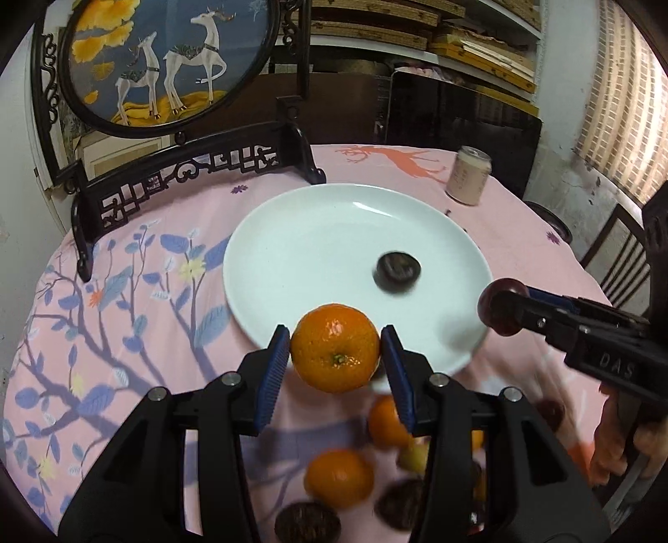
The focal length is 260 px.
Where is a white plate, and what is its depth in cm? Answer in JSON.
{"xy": [309, 249], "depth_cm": 26.7}
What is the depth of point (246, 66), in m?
0.26
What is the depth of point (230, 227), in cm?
29.1
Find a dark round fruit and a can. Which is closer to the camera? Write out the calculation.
Dark round fruit: at (397, 270), depth ≈ 22.3 cm
Can: at (471, 170), depth ≈ 34.5 cm
Depths: 22.3 < 34.5
Answer: dark round fruit
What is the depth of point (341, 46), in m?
0.76
